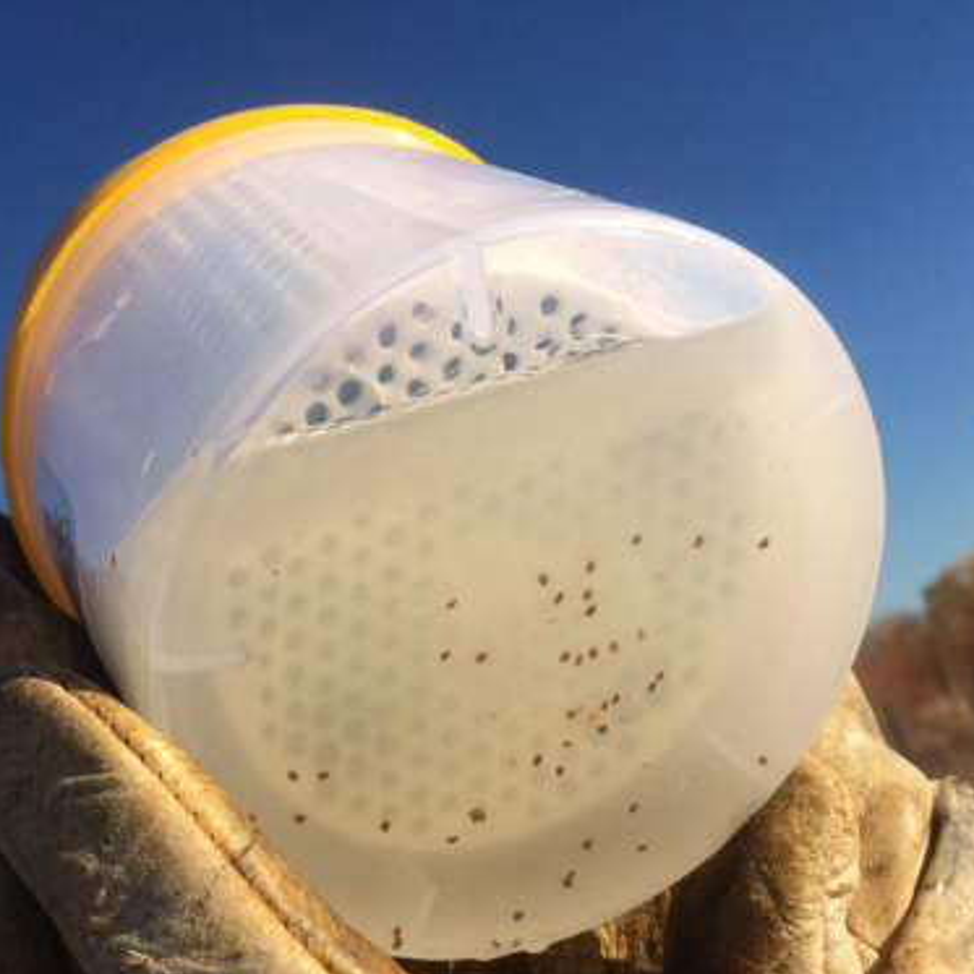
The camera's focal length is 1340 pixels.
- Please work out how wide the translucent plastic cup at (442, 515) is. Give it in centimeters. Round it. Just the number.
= 10
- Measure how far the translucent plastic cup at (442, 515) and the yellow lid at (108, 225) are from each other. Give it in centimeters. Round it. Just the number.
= 7
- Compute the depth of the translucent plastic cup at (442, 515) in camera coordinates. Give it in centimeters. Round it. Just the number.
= 19
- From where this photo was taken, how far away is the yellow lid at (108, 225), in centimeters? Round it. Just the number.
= 21
